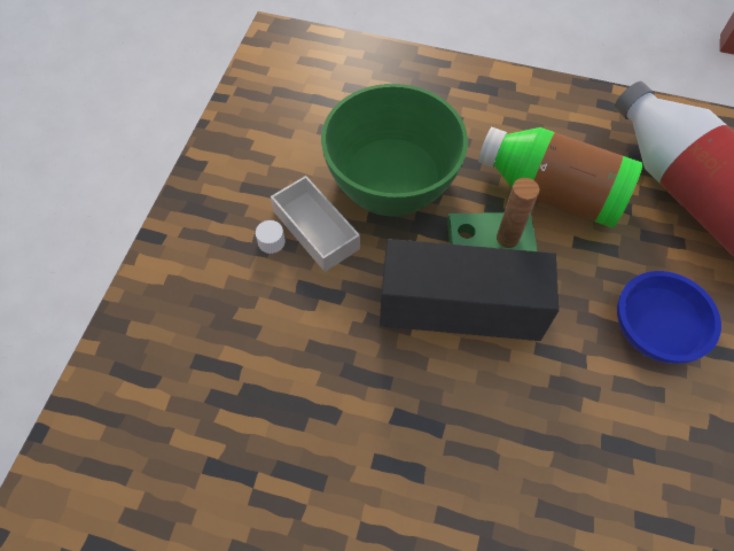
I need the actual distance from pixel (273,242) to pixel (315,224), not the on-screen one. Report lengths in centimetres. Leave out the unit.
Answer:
4.2
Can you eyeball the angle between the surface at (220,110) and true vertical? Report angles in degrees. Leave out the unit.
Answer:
90
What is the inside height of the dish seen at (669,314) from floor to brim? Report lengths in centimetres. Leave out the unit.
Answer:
1.3
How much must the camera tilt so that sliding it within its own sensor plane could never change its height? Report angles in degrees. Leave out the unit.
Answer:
29
